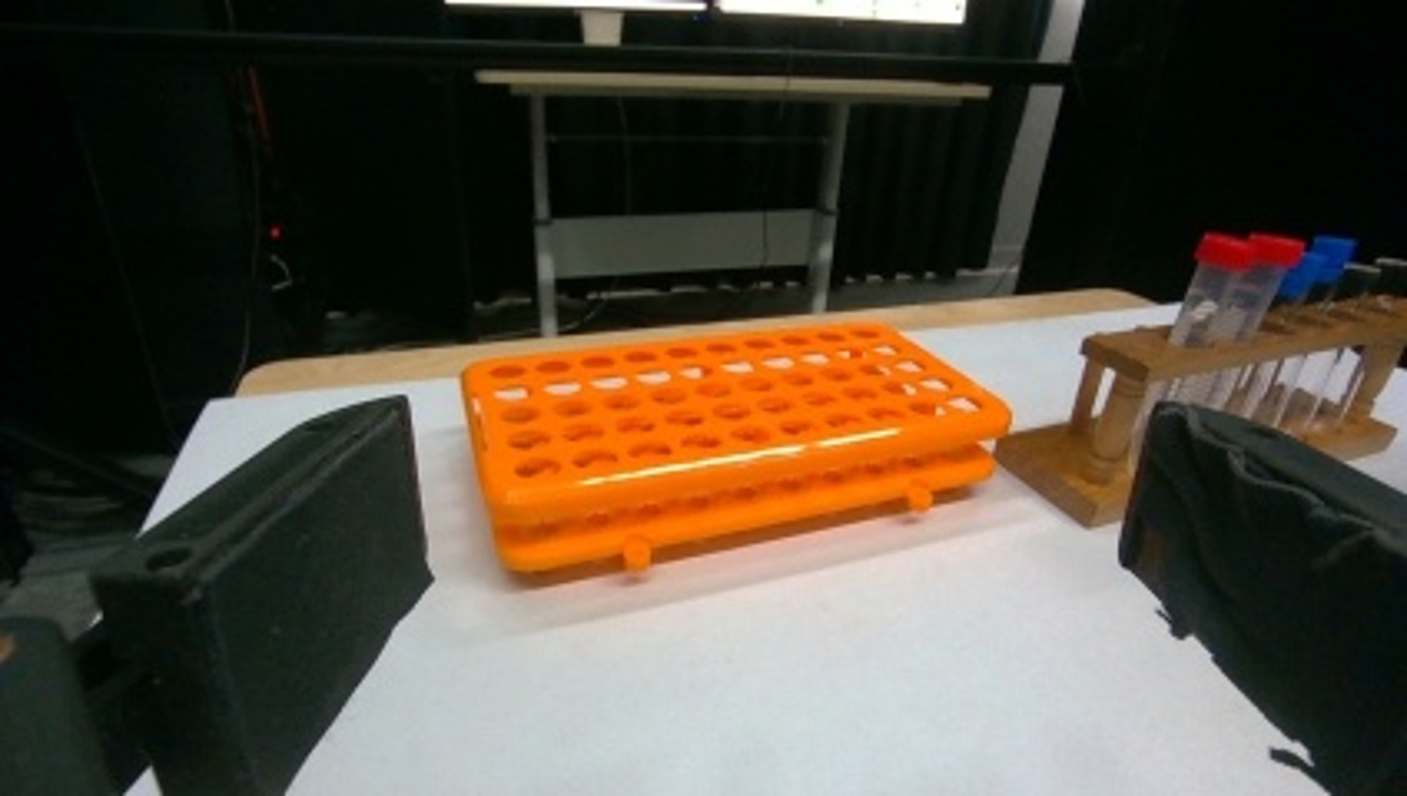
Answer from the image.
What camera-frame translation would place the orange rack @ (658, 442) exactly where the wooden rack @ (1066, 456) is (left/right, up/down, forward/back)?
20.7 cm to the right, 1.1 cm down and 6.9 cm forward
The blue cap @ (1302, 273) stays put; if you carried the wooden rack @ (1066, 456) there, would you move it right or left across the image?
Right
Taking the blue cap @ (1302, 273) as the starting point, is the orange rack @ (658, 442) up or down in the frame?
Down
